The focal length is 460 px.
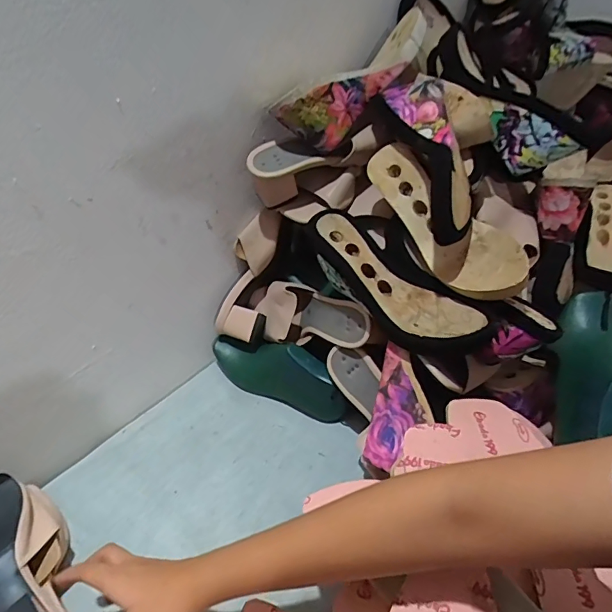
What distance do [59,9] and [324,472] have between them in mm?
559

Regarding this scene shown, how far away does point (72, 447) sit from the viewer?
0.589m

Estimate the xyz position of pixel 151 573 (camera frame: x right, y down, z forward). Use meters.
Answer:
(-0.127, 0.219, 0.377)

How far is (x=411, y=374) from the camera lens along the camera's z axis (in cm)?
51.3

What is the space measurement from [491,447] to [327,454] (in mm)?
232

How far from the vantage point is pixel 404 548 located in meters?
0.327

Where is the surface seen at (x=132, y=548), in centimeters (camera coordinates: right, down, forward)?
(-20.0, 27.9, 52.8)

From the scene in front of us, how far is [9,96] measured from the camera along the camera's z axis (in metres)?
0.377

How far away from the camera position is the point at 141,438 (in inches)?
24.83

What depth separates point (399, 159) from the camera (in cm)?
55.0

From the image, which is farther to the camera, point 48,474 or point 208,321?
point 208,321

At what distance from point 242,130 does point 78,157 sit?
205 millimetres

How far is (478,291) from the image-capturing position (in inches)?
18.86

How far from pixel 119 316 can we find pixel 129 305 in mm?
18

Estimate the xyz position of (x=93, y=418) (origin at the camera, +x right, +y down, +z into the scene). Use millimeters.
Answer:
(-276, 145, 595)

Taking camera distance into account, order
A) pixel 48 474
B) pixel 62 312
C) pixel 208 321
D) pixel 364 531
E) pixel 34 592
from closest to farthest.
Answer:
pixel 364 531 < pixel 34 592 < pixel 62 312 < pixel 48 474 < pixel 208 321

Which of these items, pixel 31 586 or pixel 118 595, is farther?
pixel 31 586

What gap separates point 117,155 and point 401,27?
0.425 m

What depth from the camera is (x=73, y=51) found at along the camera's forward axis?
0.394 meters

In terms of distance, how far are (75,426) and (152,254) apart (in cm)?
24.1

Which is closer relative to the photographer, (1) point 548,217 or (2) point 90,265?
(2) point 90,265

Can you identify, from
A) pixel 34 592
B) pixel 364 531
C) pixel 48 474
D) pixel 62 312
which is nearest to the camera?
pixel 364 531

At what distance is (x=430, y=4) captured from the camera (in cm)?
70.2
